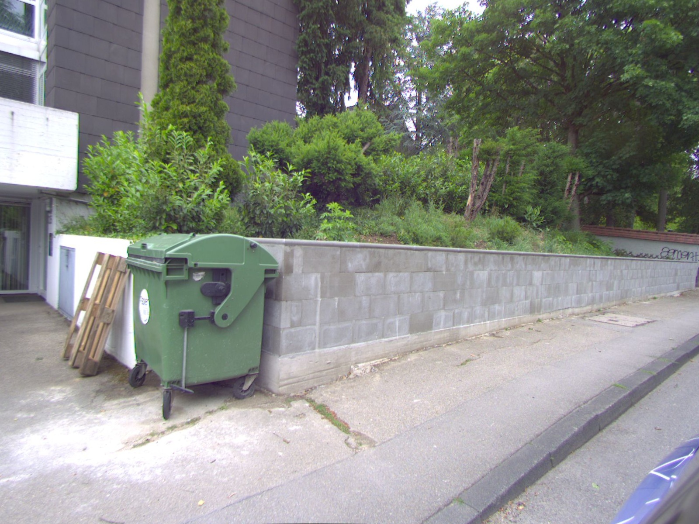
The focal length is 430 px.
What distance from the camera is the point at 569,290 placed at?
29.7 feet

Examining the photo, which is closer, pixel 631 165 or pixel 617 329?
pixel 617 329

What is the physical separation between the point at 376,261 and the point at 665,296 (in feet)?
43.3

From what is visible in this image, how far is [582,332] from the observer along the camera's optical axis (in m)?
7.30

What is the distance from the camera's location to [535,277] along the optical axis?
308 inches

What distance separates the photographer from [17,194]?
871cm

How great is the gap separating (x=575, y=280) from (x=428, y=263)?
5.12 metres

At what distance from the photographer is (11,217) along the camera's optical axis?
8984 millimetres

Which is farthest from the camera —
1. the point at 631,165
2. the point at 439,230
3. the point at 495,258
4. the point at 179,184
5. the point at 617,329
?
the point at 631,165

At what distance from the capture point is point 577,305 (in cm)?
948

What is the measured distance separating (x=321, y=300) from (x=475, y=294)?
2.99m

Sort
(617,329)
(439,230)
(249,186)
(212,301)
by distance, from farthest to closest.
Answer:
(439,230), (617,329), (249,186), (212,301)

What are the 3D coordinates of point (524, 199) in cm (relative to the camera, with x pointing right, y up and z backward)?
(504, 174, -1296)

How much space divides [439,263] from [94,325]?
4.21m

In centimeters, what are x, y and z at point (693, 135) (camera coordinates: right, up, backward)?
(1273, 452, -1709)

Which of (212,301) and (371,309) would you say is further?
(371,309)

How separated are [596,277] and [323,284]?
816 cm

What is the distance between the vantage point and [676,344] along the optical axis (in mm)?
6938

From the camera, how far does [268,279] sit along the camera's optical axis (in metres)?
3.89

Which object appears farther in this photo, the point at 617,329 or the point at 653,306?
the point at 653,306

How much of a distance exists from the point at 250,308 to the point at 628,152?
730 inches

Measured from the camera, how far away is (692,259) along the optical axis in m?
17.8

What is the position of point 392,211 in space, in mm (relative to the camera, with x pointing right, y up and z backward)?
(868, 1003, -8938)
